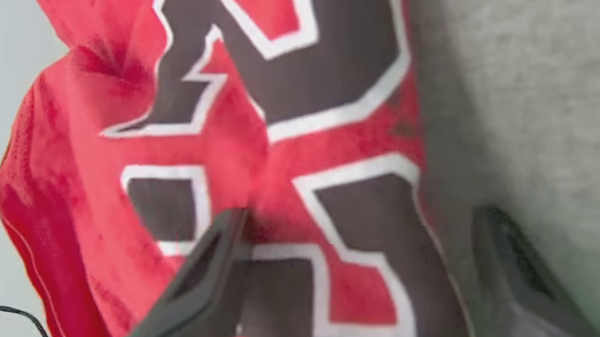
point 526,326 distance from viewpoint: 7.4 cm.
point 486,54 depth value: 7.7 cm.
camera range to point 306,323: 9.3 cm.
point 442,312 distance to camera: 8.3 cm.
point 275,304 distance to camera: 9.8 cm.
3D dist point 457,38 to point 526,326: 4.2 cm.
